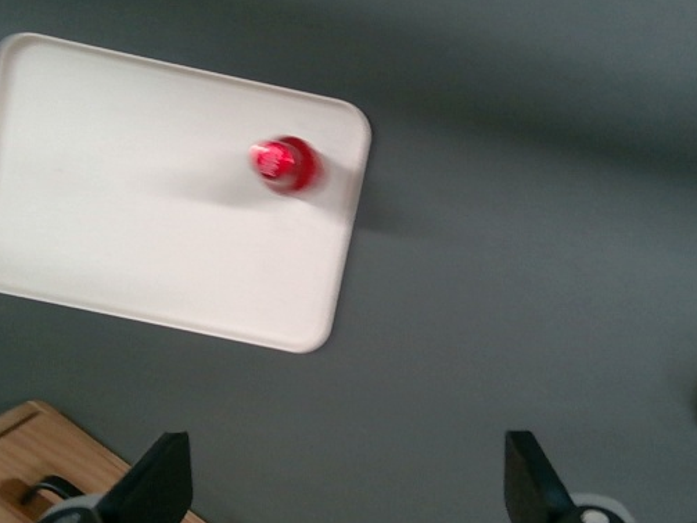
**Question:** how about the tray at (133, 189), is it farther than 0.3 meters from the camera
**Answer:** Yes

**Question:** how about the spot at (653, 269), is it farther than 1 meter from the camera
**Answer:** No

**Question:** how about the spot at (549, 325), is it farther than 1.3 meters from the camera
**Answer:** No

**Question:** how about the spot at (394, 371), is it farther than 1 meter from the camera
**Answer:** No

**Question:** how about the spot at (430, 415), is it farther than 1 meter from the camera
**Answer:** No

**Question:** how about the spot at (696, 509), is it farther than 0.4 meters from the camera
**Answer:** Yes

